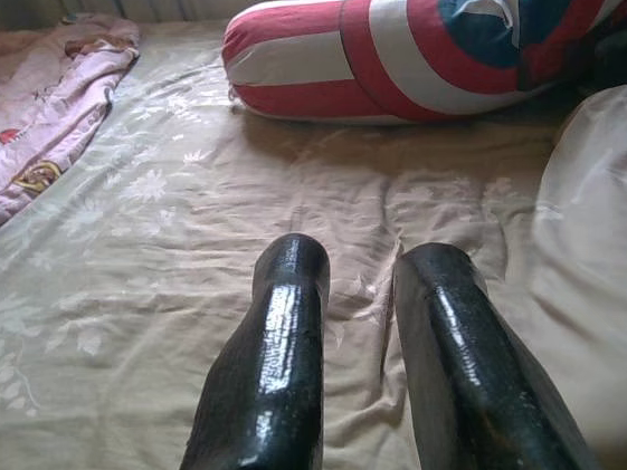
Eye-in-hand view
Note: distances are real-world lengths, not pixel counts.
The direct distance between the spot at [106, 438] and the spot at [525, 354] works out to 45 cm.
The spot at [404, 26] has a depth from the camera of 68 cm.
Between the spot at [106, 438] and the spot at [480, 306], the one more in the foreground is the spot at [480, 306].
Between the spot at [72, 144] and the spot at [369, 128], the distance is 54 cm.
The camera's distance to the spot at [369, 128] comes out to 80 cm.
